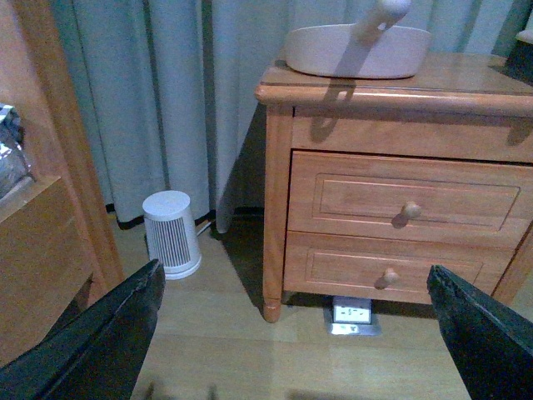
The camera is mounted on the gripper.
right of the claw: the wooden nightstand @ (396,177)?
=> Yes.
Along the viewing direction, how far away is the wooden nightstand @ (396,177)?
=> 482 millimeters.
